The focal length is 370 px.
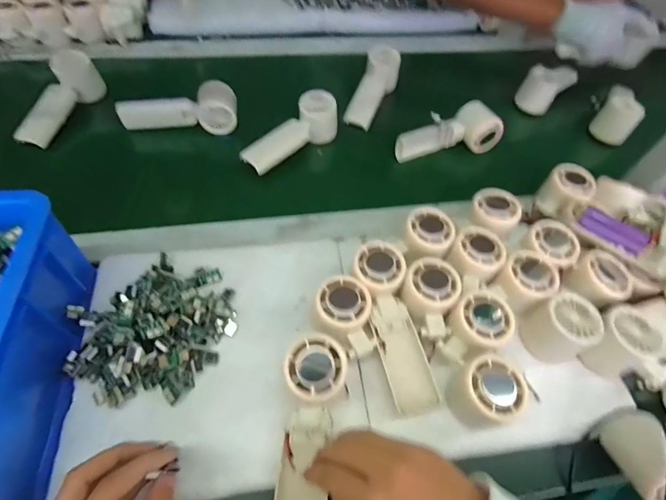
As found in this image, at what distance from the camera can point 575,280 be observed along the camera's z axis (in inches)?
15.64

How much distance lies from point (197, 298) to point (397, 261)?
0.672 ft

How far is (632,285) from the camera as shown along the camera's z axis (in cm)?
39.2

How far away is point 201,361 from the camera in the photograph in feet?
1.17

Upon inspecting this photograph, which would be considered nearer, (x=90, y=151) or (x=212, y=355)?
(x=212, y=355)

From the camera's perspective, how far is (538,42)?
741 mm

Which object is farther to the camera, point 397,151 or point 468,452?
point 397,151

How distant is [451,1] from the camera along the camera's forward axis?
2.477 ft

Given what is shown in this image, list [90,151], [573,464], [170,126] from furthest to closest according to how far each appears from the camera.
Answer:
[90,151] > [170,126] > [573,464]

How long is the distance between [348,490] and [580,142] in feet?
2.21

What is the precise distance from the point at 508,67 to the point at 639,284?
0.58m

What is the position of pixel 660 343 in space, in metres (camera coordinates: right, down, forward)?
(0.312, 0.089, 0.350)

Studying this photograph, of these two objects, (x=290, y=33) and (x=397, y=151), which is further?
(x=290, y=33)

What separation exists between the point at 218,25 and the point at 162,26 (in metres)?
0.11

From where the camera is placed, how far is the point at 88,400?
0.34 meters

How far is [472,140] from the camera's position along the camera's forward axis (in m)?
0.56

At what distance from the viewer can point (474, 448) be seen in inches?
13.75

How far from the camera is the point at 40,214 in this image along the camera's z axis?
30.6 centimetres

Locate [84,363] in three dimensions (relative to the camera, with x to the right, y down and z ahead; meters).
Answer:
(-0.232, 0.106, 0.343)

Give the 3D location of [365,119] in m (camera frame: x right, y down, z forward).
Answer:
(0.052, -0.208, 0.588)

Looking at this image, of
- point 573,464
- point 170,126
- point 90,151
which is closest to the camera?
point 573,464

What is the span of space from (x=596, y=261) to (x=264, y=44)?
68.2 cm

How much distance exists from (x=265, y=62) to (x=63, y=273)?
0.60 meters
